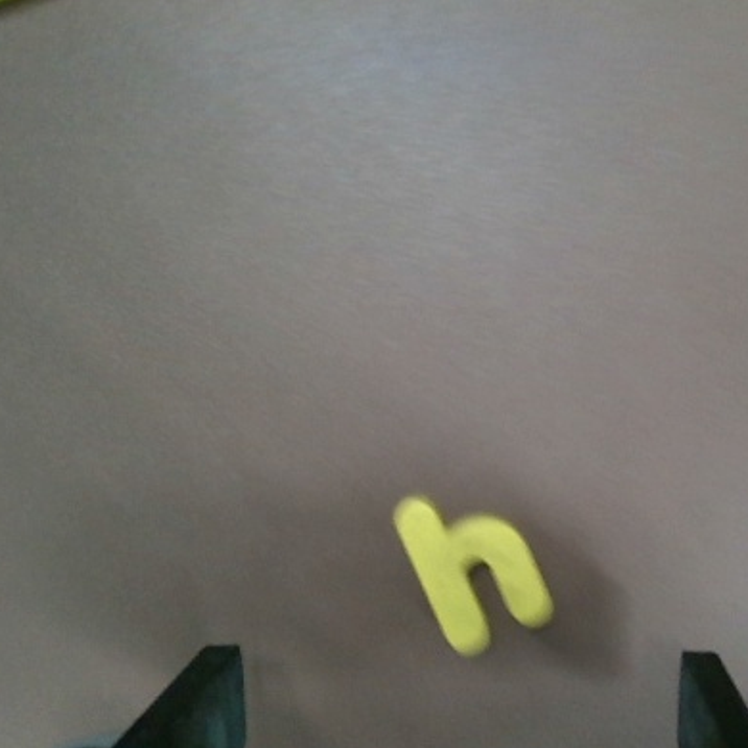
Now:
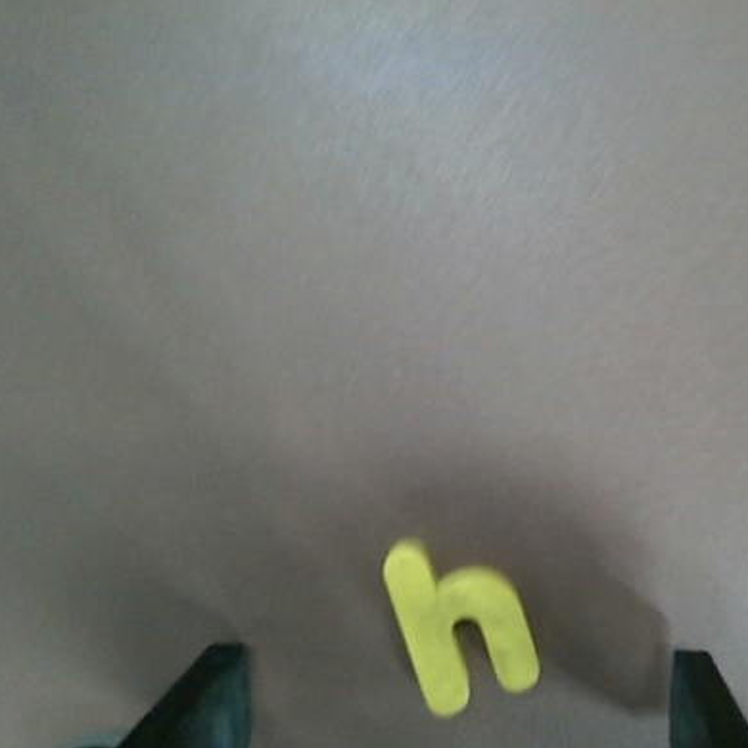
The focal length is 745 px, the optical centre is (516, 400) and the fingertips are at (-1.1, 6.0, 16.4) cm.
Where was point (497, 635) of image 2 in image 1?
[508, 575]
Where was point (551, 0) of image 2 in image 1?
out of view
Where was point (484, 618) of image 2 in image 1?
[495, 559]
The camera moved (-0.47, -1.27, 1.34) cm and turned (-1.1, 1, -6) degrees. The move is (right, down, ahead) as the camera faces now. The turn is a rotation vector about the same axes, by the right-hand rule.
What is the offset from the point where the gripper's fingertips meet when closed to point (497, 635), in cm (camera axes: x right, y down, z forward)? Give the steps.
In image 1: (508, 575)
Lens distortion: small
Corrected for the turn = (508, 575) rotated by (1.1, -1, 6) degrees = (478, 558)
Shift in y = 558 − 635 = -77 px
Pixels from centre = 558 − 400 = 158 px
Depth = (focal length × move down − pixels from centre × move ahead) ÷ shift = (745 × (-1.27) − 158 × 1.34) ÷ (-77) = (-946.15 − 211.72) ÷ (-77) = -1157.87 ÷ (-77) = 15.0 cm
Right of the camera = (x − centre x) × depth ÷ focal length = (497 − 516) × 15.0 ÷ 745 = -0.4 cm
Down from the camera = (y − centre y) × depth ÷ focal length = (635 − 400) × 15.0 ÷ 745 = 4.7 cm
Offset = (right, down, depth) − fingertips = (-0.4, 4.7, 15.0) − (-1.1, 6.0, 16.4) = (0.7, -1.3, -1.4) cm
Would closing now pinch that exact spot? maybe
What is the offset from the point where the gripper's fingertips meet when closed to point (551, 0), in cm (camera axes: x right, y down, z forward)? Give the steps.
In image 1: out of view, so can't triangulate
Depth ≈ 14.6 cm
Right of the camera = (x − centre x) × depth ÷ focal length = (551 − 516) × 14.6 ÷ 745 = 0.7 cm
Down from the camera = (y − centre y) × depth ÷ focal length = (0 − 400) × 14.6 ÷ 745 = -7.8 cm
Offset = (right, down, depth) − fingertips = (0.7, -7.8, 14.6) − (-1.1, 6.0, 16.4) = (1.8, -13.8, -1.8) cm
Would closing now pinch that exact spot? no
